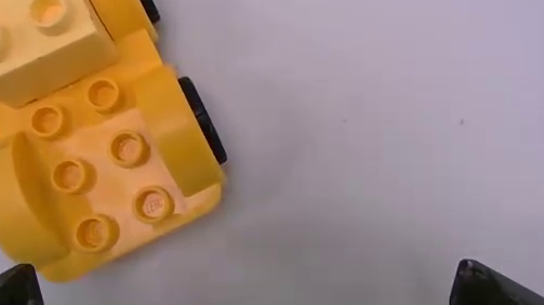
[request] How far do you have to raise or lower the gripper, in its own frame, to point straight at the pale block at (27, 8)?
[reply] 2.2 in up
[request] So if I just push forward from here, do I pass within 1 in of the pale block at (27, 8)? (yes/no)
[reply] No
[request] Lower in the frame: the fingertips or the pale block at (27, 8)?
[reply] The fingertips
